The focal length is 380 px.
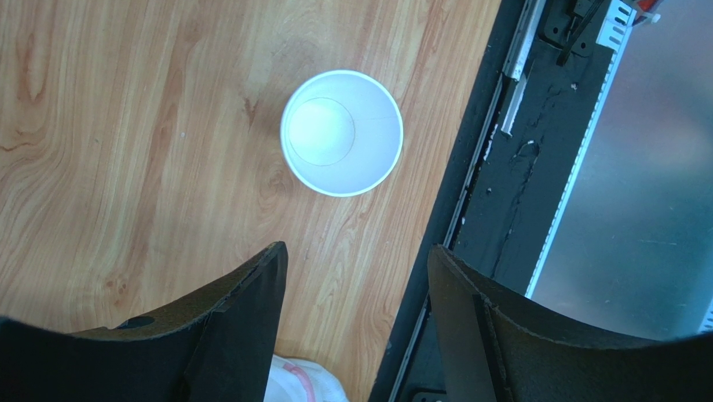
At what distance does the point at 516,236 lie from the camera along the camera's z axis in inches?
17.01

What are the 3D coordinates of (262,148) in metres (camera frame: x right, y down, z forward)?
(-0.085, -0.047, 0.341)

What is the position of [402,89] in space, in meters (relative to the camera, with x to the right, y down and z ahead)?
(0.045, -0.108, 0.366)

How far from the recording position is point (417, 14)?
1.169ft

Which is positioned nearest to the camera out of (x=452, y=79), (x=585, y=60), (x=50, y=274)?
(x=50, y=274)

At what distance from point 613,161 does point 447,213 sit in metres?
0.23

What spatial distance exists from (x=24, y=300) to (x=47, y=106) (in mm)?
162

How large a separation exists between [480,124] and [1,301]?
464 mm

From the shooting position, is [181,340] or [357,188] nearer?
[181,340]

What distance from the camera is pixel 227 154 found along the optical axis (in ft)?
1.09

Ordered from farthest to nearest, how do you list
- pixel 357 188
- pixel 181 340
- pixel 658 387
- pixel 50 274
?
1. pixel 50 274
2. pixel 357 188
3. pixel 181 340
4. pixel 658 387

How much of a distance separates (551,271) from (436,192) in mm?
192

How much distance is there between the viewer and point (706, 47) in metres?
0.46

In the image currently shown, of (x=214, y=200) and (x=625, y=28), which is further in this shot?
(x=625, y=28)

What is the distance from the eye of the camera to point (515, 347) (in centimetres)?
6.6

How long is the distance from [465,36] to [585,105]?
0.17 m

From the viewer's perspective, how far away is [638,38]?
428 millimetres

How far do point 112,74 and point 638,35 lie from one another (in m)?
0.54

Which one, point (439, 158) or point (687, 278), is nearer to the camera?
point (439, 158)

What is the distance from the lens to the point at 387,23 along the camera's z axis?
0.35m

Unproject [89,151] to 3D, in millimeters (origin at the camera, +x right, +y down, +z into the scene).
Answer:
(-216, -40, 304)

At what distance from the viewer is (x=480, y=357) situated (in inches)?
3.33

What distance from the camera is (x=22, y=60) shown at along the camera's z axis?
0.922 feet
